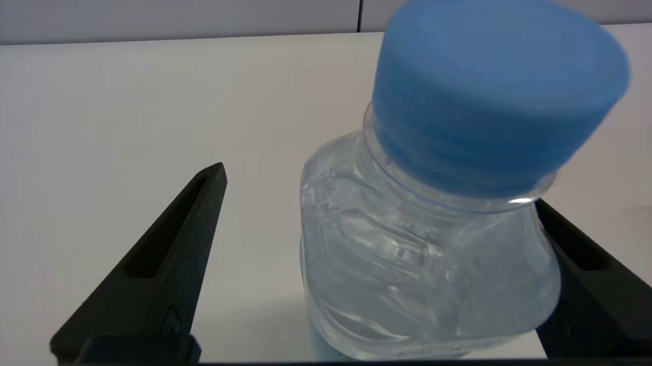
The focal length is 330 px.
At what distance from the camera does the spot at pixel (622, 146) appear?
A: 0.585 metres
B: 0.279 metres
C: 0.404 metres

B

How far back from the lens is the spot at pixel (294, 322)?
A: 0.085 metres
B: 0.391 metres
C: 0.182 metres
D: 0.040 metres

C

the depth at the spot at pixel (577, 237)?
A: 0.083 metres
B: 0.044 metres
C: 0.024 metres

A

